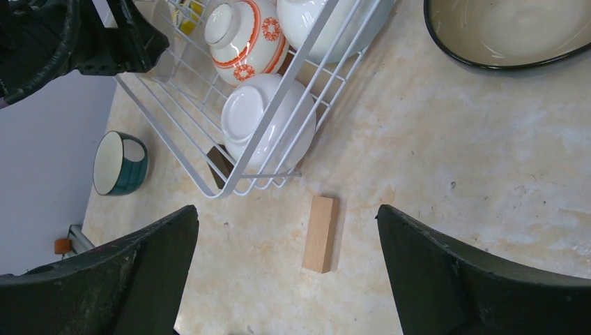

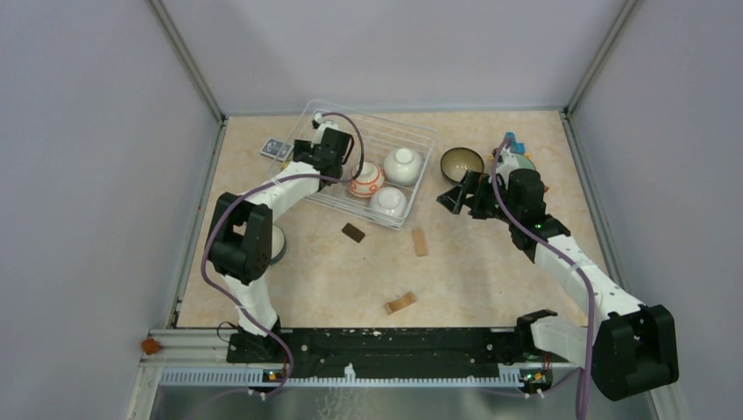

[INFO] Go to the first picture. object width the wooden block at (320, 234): 2.8 centimetres
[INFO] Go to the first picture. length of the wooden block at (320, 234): 7.5 centimetres
